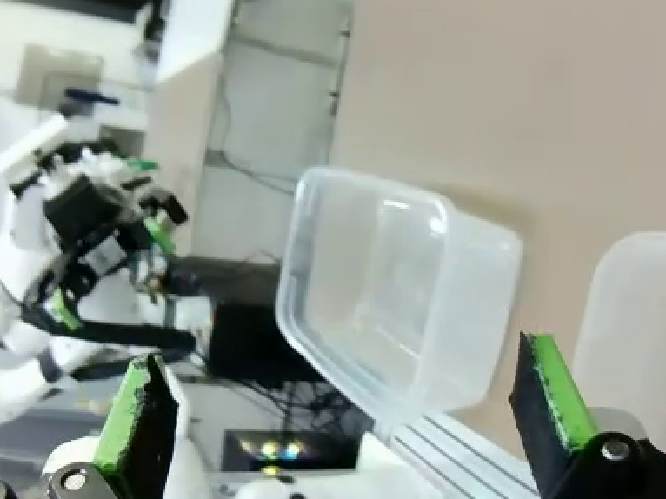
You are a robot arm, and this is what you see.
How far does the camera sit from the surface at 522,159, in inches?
It's roughly 22.4 inches from the lens.
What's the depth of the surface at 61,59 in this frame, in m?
The camera is 4.224 meters from the surface at 61,59.
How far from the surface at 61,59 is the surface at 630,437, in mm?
I'd say 4822 millimeters.
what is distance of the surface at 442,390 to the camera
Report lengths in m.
Somewhere near 0.577 meters.
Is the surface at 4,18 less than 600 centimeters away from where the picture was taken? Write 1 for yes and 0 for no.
1
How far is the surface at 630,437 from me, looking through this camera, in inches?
The camera is 3.9 inches from the surface at 630,437.
